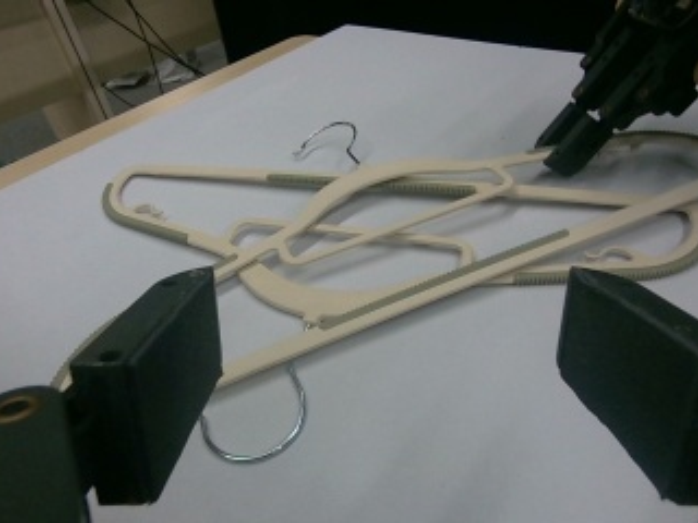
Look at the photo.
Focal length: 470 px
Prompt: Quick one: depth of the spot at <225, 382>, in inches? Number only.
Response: 8.8

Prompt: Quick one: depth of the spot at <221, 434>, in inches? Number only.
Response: 8.0

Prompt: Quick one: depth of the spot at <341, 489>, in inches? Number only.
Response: 7.2

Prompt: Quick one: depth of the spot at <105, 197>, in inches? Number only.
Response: 14.2

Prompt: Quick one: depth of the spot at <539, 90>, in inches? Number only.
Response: 17.2

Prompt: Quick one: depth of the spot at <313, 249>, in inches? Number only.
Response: 11.6

